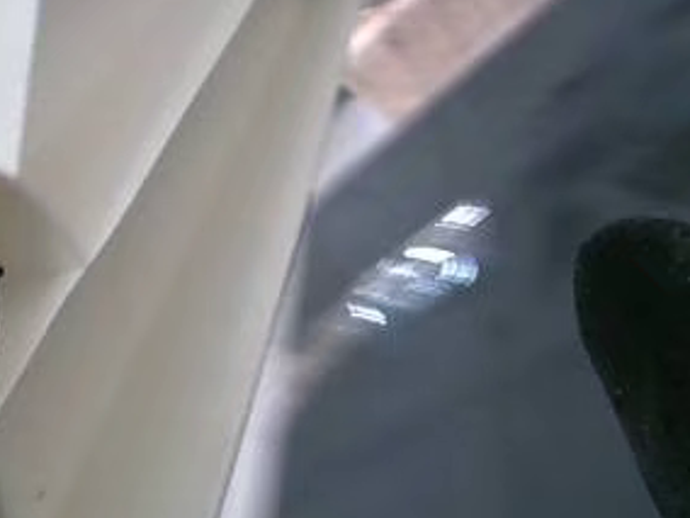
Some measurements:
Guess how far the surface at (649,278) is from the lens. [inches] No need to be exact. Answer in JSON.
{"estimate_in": 4}
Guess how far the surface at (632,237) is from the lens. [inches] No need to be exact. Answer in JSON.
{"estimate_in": 4}
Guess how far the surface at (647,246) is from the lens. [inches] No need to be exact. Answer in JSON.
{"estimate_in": 4}
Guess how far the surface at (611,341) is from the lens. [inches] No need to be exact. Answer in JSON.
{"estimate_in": 4}
